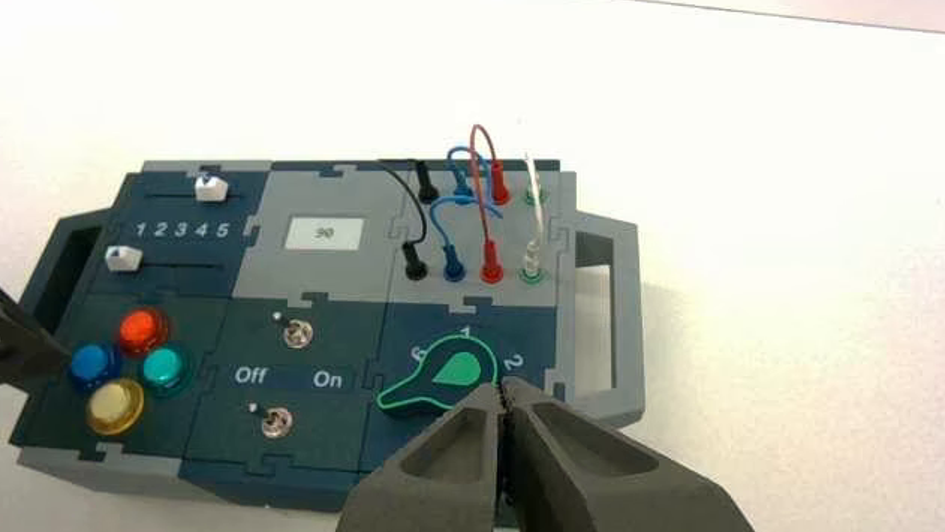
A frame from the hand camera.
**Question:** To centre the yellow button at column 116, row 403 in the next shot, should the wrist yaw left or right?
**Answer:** Left

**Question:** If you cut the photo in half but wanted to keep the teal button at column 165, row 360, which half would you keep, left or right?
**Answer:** Left

